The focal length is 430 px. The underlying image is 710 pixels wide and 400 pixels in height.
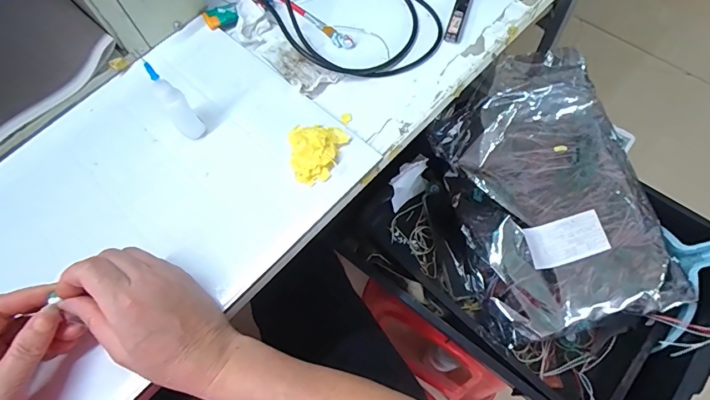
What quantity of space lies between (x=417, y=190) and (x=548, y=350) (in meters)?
0.287

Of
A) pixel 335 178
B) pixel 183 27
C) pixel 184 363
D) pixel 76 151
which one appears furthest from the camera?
pixel 183 27

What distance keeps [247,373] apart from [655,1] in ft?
5.810

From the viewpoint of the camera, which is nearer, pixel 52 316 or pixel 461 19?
pixel 52 316

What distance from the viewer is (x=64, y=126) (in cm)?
44.7

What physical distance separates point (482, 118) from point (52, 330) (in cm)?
50.6

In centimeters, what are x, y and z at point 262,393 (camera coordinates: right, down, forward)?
(-6.4, 13.2, 29.2)

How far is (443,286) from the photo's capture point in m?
0.613

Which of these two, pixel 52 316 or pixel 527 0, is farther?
pixel 527 0

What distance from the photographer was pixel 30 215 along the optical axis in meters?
0.409

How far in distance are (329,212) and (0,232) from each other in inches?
12.31

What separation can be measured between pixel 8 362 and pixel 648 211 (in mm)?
679

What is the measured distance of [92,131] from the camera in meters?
0.443

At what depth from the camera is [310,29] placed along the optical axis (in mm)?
459

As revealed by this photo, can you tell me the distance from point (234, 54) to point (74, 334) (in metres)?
0.307

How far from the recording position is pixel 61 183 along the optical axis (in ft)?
1.361

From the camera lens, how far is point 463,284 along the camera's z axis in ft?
1.992

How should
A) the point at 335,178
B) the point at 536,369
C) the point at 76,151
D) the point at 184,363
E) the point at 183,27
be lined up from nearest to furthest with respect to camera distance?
the point at 184,363, the point at 335,178, the point at 76,151, the point at 183,27, the point at 536,369

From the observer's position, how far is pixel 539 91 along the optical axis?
56.6 cm

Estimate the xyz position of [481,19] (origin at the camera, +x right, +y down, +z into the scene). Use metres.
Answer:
(0.138, -0.196, 0.465)

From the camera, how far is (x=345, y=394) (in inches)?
11.78

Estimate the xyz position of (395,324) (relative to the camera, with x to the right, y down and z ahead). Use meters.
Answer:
(0.088, 0.267, 0.919)
